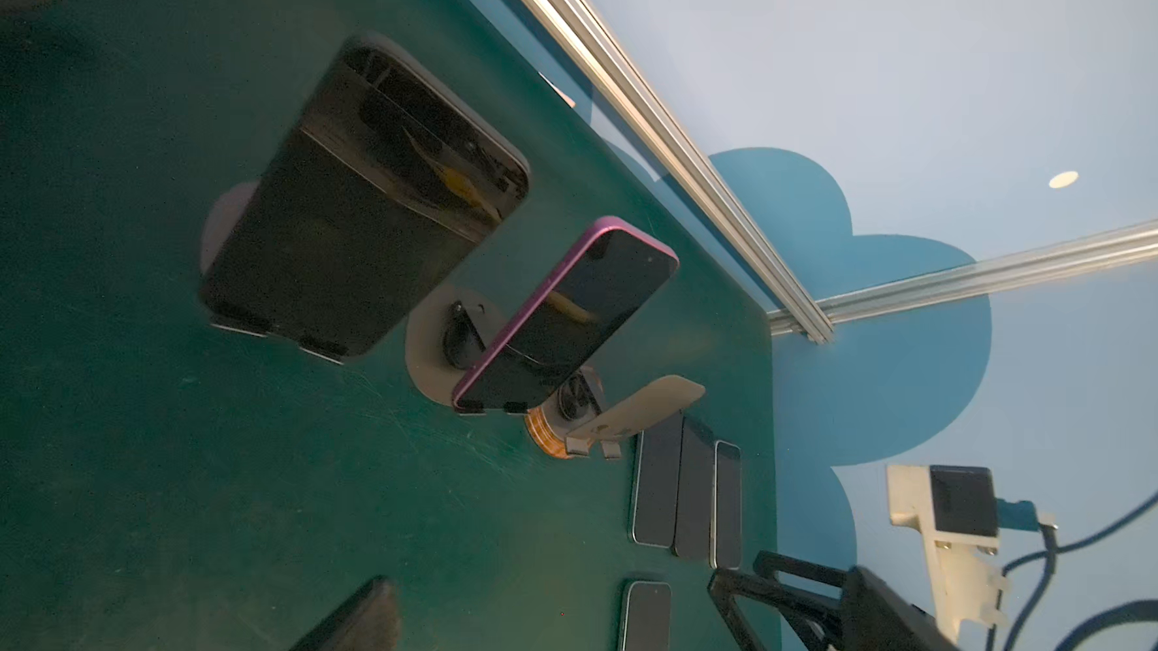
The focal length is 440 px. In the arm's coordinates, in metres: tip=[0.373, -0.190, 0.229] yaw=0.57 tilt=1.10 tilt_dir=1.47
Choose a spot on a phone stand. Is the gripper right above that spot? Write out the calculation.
Phone stand: pixel (454, 323)
Going straight down, the gripper lands at: (282, 536)
Error right in the image: about 0.071 m
Error up in the image: about 0.122 m
Image right, in the arm's axes = (cos(yaw), sin(yaw)) = (cos(0.57), sin(0.57)) = (0.842, 0.540)
Image up, in the arm's axes = (-sin(yaw), cos(yaw)) = (-0.540, 0.842)
Move = error right * image right + error up * image up = 0.071 * (0.842, 0.540) + 0.122 * (-0.540, 0.842) = (-0.006, 0.141) m
New position = tip + move = (0.373, -0.190) + (-0.006, 0.141) = (0.367, -0.049) m
Length of the move = sqrt((-0.006)^2 + 0.141^2) = 0.141 m
Lined up (within 0.02 m)? 0.141 >= 0.02, so no
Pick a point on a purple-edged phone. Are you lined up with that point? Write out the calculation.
Purple-edged phone: pixel (616, 266)
Going straight down, the gripper lands at: (282, 536)
Error right in the image: about 0.077 m
Error up in the image: about 0.120 m
Image right, in the arm's axes = (cos(yaw), sin(yaw)) = (cos(0.57), sin(0.57)) = (0.842, 0.540)
Image up, in the arm's axes = (-sin(yaw), cos(yaw)) = (-0.540, 0.842)
Move = error right * image right + error up * image up = 0.077 * (0.842, 0.540) + 0.120 * (-0.540, 0.842) = (0.000, 0.143) m
New position = tip + move = (0.373, -0.190) + (0.000, 0.143) = (0.373, -0.047) m
Length of the move = sqrt(0.000^2 + 0.143^2) = 0.143 m
Lined up (within 0.02 m)? 0.143 >= 0.02, so no
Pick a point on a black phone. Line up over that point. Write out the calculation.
Black phone: pixel (655, 492)
Going straight down, the gripper lands at: (282, 536)
Error right in the image: about 0.318 m
Error up in the image: about 0.017 m
Image right, in the arm's axes = (cos(yaw), sin(yaw)) = (cos(0.57), sin(0.57)) = (0.842, 0.540)
Image up, in the arm's axes = (-sin(yaw), cos(yaw)) = (-0.540, 0.842)
Move = error right * image right + error up * image up = 0.318 * (0.842, 0.540) + 0.017 * (-0.540, 0.842) = (0.259, 0.186) m
New position = tip + move = (0.373, -0.190) + (0.259, 0.186) = (0.632, -0.004) m
Length of the move = sqrt(0.259^2 + 0.186^2) = 0.319 m
Lined up to begin with (within 0.02 m)? 0.319 >= 0.02, so no
